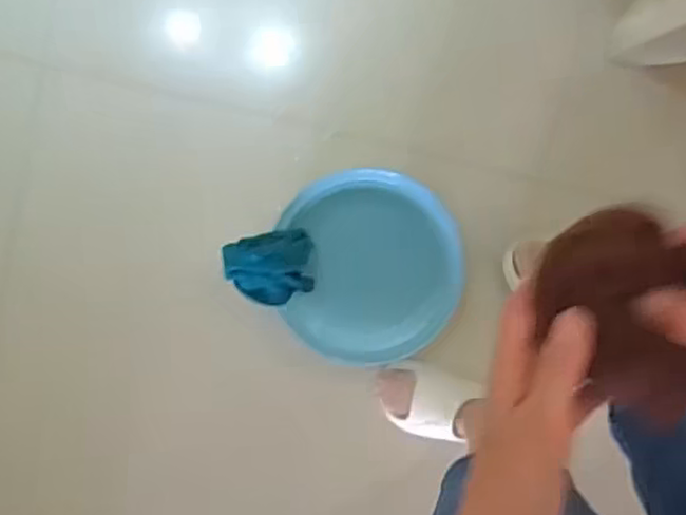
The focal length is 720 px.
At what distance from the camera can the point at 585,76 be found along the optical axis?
1.017m

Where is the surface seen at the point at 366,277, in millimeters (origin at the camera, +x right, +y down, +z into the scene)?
(35, 28, 1052)

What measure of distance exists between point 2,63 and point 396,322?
105.2 cm

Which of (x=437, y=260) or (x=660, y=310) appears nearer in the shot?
(x=660, y=310)

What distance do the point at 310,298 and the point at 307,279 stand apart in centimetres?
3.0

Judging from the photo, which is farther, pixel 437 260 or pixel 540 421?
pixel 437 260

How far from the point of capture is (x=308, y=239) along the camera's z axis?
1076mm

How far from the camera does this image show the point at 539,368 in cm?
36.4

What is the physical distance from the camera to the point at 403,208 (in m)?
1.047

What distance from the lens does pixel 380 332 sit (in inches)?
40.81

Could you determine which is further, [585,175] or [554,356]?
[585,175]

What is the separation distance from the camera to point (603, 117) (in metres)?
1.032

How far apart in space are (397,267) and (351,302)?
8.4 centimetres

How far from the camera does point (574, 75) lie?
3.330 feet

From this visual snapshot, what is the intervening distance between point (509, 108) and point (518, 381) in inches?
28.64

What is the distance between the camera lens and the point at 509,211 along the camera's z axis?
1.053 m

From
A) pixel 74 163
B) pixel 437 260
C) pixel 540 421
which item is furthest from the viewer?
pixel 74 163

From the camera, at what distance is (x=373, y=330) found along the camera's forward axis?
3.407 feet

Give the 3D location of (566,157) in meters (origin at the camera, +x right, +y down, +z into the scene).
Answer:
(0.323, -0.144, 1.043)

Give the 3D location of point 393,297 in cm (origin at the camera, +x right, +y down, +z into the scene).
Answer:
(7.3, 5.7, 104.5)

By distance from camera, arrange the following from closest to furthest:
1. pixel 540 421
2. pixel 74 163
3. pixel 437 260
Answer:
pixel 540 421, pixel 437 260, pixel 74 163

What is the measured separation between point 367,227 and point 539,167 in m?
0.264

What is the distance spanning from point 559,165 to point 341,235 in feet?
1.093
